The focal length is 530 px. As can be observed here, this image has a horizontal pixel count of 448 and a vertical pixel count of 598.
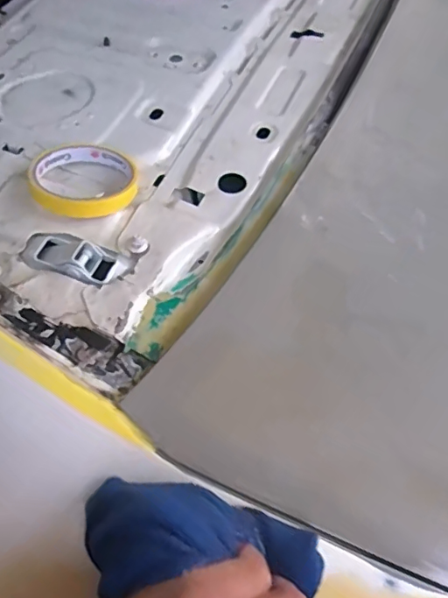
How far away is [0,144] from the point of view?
0.475 m

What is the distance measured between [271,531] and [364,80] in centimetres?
40.5

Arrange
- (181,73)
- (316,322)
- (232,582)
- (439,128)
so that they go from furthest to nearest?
(181,73), (439,128), (316,322), (232,582)

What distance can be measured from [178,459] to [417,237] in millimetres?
256

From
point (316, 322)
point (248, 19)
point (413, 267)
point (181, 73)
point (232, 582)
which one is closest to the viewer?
point (232, 582)

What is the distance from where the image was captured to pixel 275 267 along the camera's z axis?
383mm

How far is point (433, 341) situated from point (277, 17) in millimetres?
427

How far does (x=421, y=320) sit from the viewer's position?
0.398 meters

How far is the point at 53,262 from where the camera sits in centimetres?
39.8

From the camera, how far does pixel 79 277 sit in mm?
383

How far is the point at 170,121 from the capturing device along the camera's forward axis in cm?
50.4

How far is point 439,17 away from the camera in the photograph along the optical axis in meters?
0.578

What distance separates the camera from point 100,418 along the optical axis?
33.1cm

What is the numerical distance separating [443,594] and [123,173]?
1.257 feet

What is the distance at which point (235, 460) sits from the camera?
34.0 centimetres

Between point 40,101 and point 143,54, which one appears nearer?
point 40,101

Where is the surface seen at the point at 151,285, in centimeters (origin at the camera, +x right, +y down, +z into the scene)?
(-5.3, -0.9, 38.3)

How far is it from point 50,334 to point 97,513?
0.118m

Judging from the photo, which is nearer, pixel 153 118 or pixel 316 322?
pixel 316 322

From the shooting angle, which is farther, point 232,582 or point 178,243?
point 178,243

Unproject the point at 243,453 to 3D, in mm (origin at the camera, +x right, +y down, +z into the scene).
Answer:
(12, 99, 341)

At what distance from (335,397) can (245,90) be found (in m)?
0.328

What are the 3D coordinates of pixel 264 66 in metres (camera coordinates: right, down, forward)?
(0.041, -0.242, 0.558)
